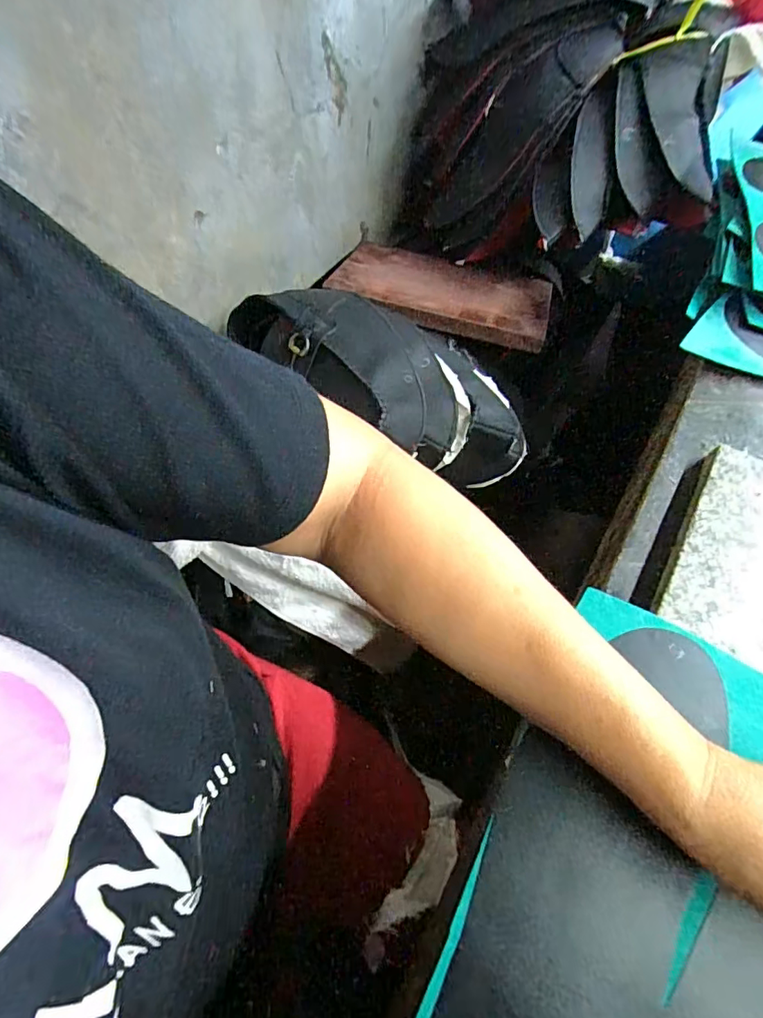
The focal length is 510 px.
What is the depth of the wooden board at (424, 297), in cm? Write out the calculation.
Opposite edges: (327, 277), (549, 326)
Actual span: about 29.9 cm
Span in pixels = sqrt((549 - 327)^2 + (326 - 277)^2) = 227 px
Distance = focal length * actual span / span in pixels = 510 * 29.9 / 227 = 67.2 cm
